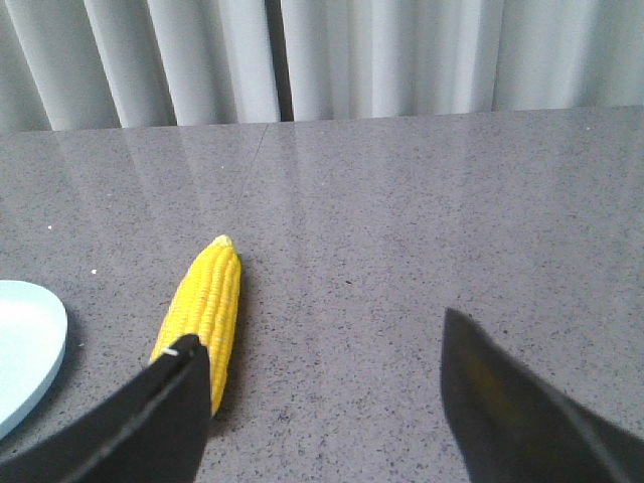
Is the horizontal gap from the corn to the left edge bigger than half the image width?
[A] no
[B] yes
A
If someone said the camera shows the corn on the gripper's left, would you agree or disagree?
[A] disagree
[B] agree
B
